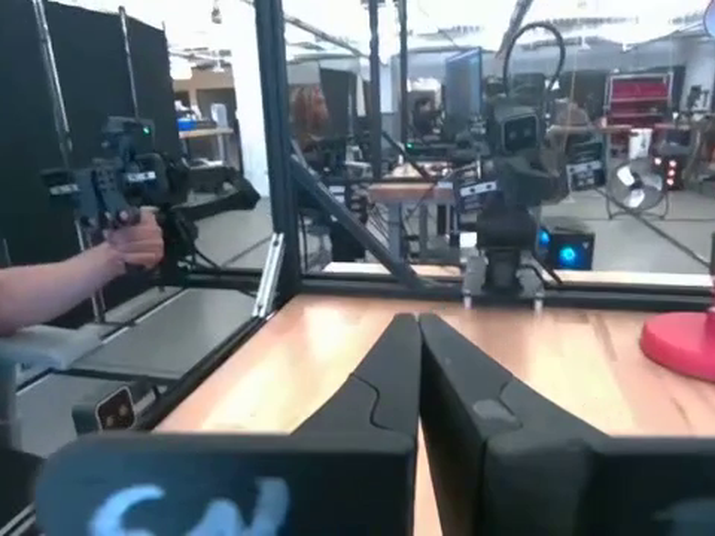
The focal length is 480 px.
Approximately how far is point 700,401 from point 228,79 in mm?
4044

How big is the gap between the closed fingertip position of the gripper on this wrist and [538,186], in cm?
51.0

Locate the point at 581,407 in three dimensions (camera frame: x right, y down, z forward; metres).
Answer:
(0.230, 0.143, 0.487)

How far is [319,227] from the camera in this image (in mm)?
892

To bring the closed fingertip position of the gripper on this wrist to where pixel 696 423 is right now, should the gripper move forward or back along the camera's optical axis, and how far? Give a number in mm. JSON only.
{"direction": "forward", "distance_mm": 342}

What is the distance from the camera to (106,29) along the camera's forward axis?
8.886ft

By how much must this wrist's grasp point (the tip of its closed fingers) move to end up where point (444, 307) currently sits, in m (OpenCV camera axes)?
(0.126, 0.044, 0.658)

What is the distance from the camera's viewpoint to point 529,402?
0.224 ft

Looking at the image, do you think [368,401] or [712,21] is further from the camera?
[712,21]

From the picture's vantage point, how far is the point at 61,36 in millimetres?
2408

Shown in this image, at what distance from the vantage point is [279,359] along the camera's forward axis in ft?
2.052

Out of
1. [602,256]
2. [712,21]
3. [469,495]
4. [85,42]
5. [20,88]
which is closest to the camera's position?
[469,495]

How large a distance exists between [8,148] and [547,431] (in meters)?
2.633

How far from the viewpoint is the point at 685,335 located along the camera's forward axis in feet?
1.859

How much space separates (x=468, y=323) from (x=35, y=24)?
256.8 centimetres

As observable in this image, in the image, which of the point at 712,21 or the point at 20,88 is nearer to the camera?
the point at 712,21

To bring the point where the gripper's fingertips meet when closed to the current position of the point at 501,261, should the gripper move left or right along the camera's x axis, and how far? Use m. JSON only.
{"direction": "right", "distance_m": 0.212}

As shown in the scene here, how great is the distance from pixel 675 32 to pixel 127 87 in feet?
12.949

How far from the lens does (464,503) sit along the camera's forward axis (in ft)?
0.220

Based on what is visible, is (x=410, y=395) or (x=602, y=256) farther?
(x=602, y=256)

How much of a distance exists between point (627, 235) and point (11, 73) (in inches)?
153.68

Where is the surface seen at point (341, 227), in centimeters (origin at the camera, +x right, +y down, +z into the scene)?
(-2.8, -7.6, 89.8)

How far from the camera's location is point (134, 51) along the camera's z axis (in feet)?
9.629

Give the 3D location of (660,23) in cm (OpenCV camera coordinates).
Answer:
(232.3, -187.7, 361.0)

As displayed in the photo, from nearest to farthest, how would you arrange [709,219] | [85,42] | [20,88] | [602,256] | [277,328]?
[277,328] < [20,88] < [85,42] < [602,256] < [709,219]

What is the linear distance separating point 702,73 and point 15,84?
4.467 m

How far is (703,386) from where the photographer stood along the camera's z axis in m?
0.510
